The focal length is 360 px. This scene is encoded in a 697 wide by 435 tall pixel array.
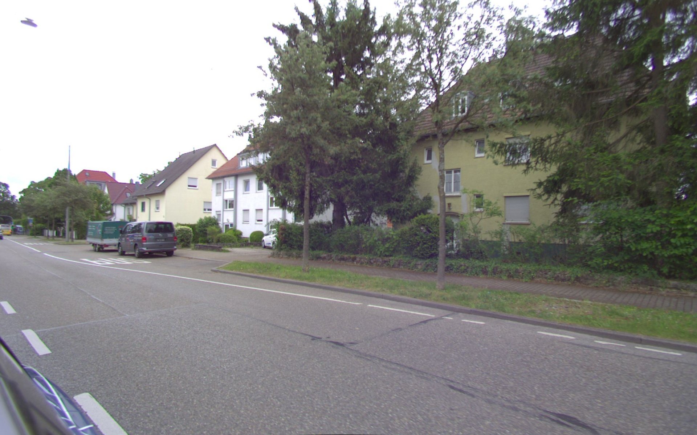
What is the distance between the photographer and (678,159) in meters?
7.92

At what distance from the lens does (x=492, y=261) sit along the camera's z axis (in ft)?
35.2

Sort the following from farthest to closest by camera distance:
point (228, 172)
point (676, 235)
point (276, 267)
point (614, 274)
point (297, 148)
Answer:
point (228, 172) > point (276, 267) > point (297, 148) > point (614, 274) > point (676, 235)

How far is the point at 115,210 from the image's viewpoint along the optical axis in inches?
2744

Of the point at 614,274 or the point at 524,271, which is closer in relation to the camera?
the point at 614,274

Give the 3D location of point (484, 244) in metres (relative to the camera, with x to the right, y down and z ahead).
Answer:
(4.21, 0.80, 10.79)

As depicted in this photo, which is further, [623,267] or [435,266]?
[435,266]

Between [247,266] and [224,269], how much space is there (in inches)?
33.2

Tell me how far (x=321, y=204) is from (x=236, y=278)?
491 centimetres

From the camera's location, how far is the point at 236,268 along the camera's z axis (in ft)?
45.1

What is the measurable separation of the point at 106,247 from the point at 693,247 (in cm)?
2831

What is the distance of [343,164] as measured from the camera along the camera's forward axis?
1766cm

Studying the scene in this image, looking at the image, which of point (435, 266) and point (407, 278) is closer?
point (407, 278)

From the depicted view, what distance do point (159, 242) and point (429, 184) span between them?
50.3 ft

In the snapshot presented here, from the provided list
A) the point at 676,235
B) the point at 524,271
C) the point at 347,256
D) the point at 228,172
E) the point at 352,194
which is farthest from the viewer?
the point at 228,172

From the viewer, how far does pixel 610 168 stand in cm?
781

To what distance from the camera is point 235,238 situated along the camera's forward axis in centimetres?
2877

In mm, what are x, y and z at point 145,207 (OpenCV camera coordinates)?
(-24829, -1069, 45595)

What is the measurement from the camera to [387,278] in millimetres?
10665

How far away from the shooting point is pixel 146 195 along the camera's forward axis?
43.4 meters

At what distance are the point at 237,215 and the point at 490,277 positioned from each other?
2834 centimetres

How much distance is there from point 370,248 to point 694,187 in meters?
9.24

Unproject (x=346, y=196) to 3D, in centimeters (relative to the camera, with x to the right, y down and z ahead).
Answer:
(14, -84, 1583)
